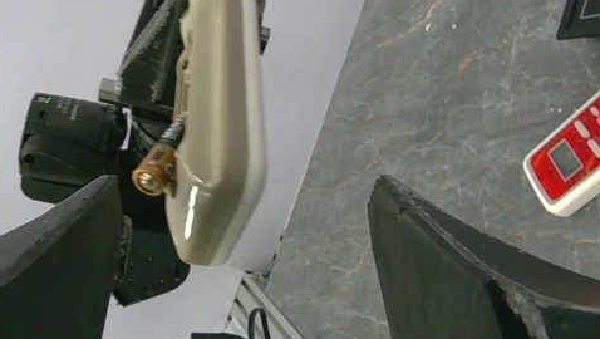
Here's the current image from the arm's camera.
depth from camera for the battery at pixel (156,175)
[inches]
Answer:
6.3 inches.
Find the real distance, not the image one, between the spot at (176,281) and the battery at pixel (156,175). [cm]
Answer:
24.8 centimeters.
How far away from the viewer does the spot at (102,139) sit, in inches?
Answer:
13.4 inches.
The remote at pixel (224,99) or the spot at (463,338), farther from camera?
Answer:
The remote at pixel (224,99).
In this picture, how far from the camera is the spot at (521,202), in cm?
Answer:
42.8 centimeters.
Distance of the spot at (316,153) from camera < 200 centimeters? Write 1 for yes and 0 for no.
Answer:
1
